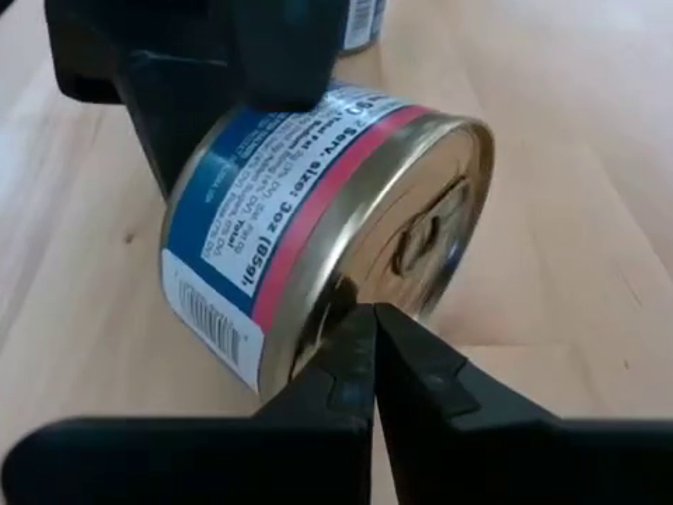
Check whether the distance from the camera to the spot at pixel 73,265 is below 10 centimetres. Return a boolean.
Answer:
False
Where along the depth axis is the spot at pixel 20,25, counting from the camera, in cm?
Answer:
Roughly 28.9 centimetres.
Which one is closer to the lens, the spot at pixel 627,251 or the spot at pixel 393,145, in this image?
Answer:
The spot at pixel 393,145.
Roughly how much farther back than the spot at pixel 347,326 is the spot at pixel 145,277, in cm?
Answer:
Roughly 7.8 centimetres.
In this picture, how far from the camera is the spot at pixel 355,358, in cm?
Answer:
Roughly 7.7 centimetres.
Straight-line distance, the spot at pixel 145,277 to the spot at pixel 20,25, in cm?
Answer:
Roughly 23.6 centimetres.
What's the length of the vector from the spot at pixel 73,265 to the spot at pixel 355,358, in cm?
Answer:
Roughly 14.0 centimetres.
